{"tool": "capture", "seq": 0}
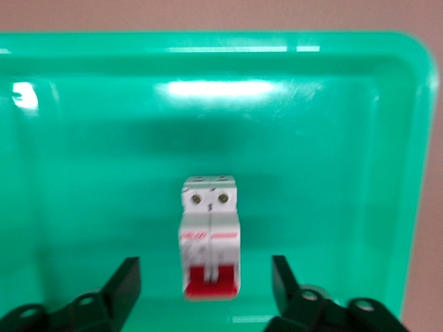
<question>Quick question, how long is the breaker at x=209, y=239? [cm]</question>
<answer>8.6</answer>
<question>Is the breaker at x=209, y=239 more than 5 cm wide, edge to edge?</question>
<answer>Nope.</answer>
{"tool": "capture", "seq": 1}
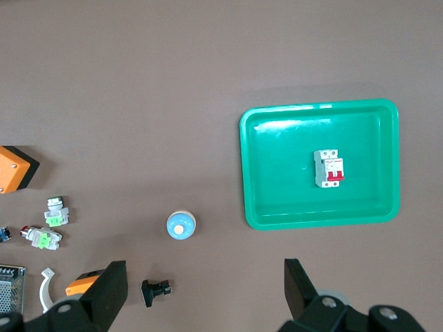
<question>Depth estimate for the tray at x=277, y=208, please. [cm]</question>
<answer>60.4</answer>
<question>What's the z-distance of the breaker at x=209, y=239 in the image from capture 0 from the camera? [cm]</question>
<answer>16.2</answer>
